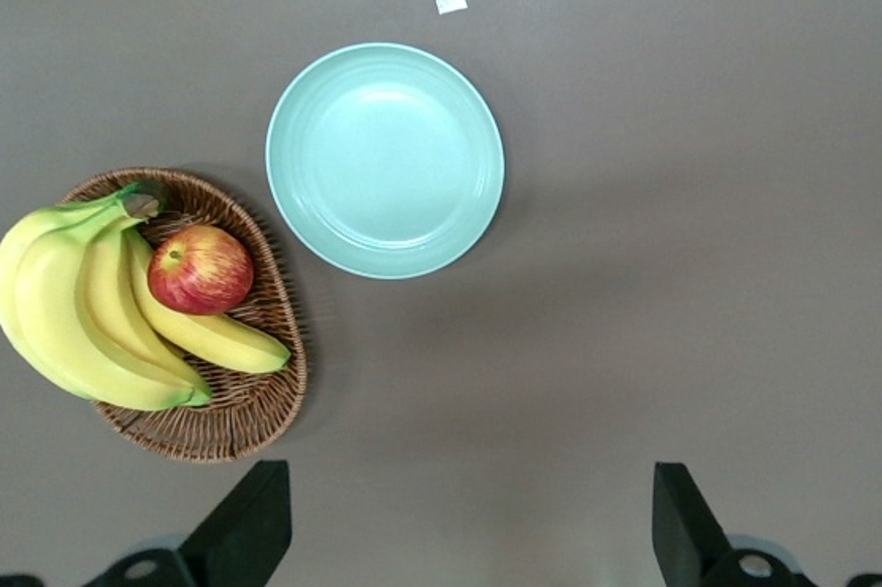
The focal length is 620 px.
- true width of the plate at pixel <383, 149>: 19.7 cm.
- viewer distance to the apple: 48.2 cm.
